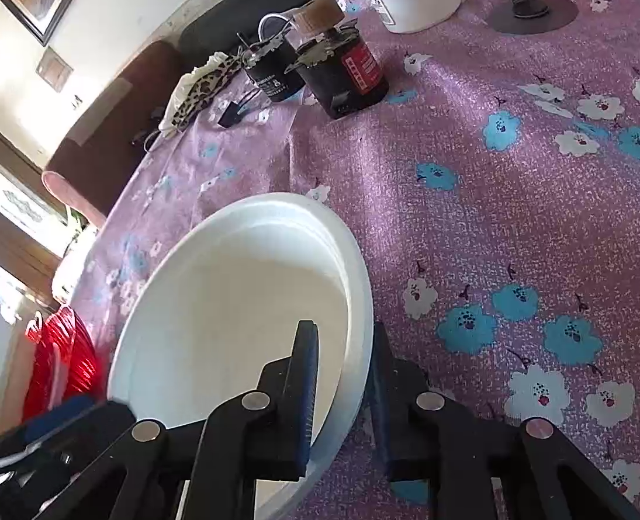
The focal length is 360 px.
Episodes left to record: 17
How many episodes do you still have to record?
17 episodes

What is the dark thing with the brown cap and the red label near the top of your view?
It's a dark bottle with a brown cap.

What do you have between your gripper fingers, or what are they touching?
The rim of the white bowl seems to be between them, but I can't tell if they're touching it.

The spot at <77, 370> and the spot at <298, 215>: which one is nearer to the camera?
spot at <298, 215>

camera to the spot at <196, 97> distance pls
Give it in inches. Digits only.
21.6

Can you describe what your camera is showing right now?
My black gripper is open at the rim of a large white bowl on a purple flowered tablecloth, with dark bottles and a leopard-print cloth further back.

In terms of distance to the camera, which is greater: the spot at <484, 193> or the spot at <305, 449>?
spot at <484, 193>

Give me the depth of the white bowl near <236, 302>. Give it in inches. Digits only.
7.4

